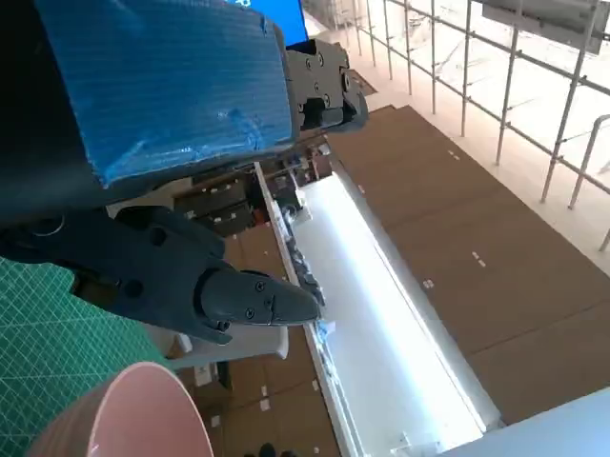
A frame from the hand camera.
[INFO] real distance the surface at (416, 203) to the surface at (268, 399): 154 centimetres
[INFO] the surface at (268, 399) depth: 191 centimetres
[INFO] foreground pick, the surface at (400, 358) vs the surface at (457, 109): the surface at (400, 358)
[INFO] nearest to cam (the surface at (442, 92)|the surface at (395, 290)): the surface at (395, 290)
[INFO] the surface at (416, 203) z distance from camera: 253 centimetres
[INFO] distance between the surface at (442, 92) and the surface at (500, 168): 118 centimetres
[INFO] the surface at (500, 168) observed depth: 298 centimetres
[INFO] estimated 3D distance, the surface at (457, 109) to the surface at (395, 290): 208 centimetres
